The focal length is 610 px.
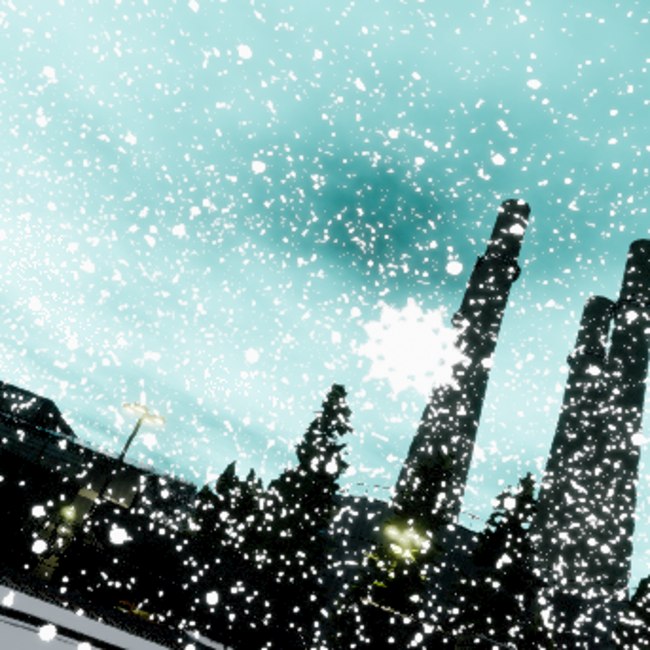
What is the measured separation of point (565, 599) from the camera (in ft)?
160

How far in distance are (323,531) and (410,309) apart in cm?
4910

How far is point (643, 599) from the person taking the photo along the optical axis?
38.7 metres

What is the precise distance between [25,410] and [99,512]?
18222 mm

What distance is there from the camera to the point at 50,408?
138ft

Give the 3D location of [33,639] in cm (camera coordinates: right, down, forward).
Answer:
(-597, 650, 1204)

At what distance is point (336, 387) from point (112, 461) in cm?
1671

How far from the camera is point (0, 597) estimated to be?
14.4m

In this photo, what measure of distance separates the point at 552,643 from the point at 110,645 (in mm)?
32062

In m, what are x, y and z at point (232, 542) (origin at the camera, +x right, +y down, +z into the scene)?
(-7.51, 17.89, 48.07)

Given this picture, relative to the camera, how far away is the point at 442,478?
1519 inches

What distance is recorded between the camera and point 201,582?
27.9 meters

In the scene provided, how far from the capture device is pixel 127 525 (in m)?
27.5

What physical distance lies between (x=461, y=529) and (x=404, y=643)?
14.7 metres

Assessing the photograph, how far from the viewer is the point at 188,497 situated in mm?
47843

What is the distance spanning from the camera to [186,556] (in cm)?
2804

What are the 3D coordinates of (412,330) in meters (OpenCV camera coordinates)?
(0.07, 0.01, 0.50)
